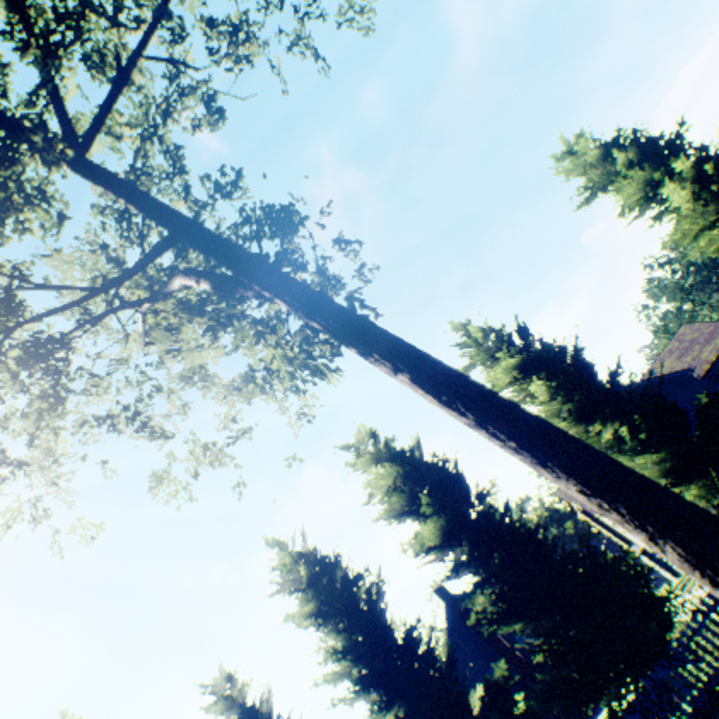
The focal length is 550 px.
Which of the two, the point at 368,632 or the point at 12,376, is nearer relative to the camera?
the point at 12,376

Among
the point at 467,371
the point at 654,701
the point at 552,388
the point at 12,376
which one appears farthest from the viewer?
the point at 467,371

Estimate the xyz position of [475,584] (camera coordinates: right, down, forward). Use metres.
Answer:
(3.40, 6.86, 17.61)

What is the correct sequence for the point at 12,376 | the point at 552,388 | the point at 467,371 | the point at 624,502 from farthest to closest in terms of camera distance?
1. the point at 467,371
2. the point at 552,388
3. the point at 12,376
4. the point at 624,502

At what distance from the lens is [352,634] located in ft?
61.1

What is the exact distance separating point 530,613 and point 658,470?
20.1 feet

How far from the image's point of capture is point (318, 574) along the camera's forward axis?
20266 millimetres

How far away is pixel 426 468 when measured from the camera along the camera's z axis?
20.0 meters

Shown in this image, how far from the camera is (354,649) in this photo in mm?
18372

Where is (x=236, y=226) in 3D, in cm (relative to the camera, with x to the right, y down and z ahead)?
(-251, -268, 1059)

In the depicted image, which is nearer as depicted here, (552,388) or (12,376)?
(12,376)

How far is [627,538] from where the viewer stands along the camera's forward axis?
5260cm

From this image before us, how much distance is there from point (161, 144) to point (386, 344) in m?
9.11

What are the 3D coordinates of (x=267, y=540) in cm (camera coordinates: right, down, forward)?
(-375, 705, 2137)

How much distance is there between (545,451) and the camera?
670 cm

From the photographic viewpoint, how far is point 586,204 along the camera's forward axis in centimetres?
2538

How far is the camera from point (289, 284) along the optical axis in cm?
864

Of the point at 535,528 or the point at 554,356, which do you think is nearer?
the point at 535,528

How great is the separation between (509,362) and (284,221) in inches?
502

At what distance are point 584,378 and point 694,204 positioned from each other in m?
8.27

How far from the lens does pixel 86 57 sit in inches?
299

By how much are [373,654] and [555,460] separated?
14723 millimetres

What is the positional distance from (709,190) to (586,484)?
789 inches
